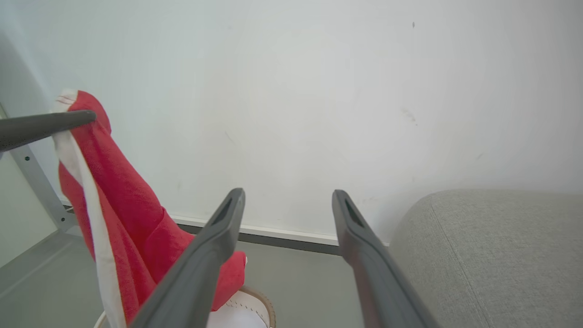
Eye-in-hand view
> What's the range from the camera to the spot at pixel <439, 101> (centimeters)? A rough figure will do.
Roughly 43 centimeters.
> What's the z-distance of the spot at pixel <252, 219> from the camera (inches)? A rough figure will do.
The depth is 28 inches.
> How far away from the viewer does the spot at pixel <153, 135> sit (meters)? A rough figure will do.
Depth: 0.64 meters.
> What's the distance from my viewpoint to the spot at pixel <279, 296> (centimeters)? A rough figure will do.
The depth is 59 centimeters.
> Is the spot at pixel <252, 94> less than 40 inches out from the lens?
Yes
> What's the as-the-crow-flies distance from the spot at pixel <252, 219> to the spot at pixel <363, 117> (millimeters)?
It's about 444 millimeters.
